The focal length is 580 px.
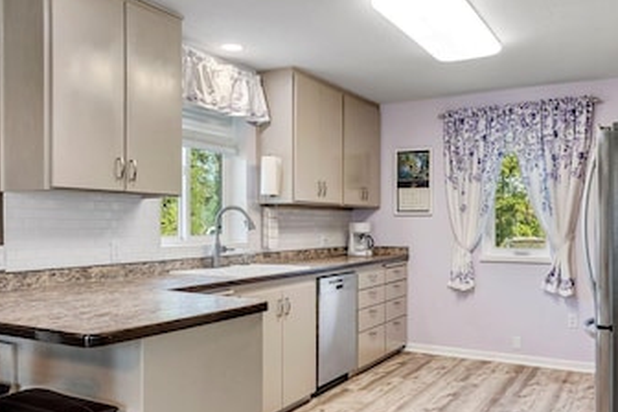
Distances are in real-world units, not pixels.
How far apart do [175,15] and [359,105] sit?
2.27 m

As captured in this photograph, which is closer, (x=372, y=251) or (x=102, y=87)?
(x=102, y=87)

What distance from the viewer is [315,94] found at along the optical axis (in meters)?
4.47

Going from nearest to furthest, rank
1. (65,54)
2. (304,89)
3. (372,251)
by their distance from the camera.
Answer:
(65,54)
(304,89)
(372,251)

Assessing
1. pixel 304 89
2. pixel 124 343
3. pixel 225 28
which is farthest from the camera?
pixel 304 89

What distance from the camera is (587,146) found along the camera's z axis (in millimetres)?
4494

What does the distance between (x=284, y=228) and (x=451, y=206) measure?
1.49m

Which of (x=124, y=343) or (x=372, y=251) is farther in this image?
(x=372, y=251)

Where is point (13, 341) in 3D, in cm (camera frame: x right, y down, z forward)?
(-103, 48, 203)

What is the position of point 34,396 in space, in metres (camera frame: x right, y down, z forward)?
(-0.86, 0.60, 1.81)

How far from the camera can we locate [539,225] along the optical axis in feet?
15.7

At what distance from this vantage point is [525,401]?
3.76 meters

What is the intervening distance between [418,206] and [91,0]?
3.39 meters

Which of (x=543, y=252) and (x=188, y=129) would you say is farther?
(x=543, y=252)

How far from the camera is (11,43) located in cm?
263

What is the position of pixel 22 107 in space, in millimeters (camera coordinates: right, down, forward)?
(-1253, -428, 2582)

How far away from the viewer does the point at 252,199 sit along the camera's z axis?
4.31m

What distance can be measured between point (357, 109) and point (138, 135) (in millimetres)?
2547

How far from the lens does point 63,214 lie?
2921mm

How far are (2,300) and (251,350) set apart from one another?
100cm

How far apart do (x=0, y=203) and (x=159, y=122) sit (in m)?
0.85

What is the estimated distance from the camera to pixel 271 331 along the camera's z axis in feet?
11.1

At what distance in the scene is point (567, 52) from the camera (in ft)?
12.5
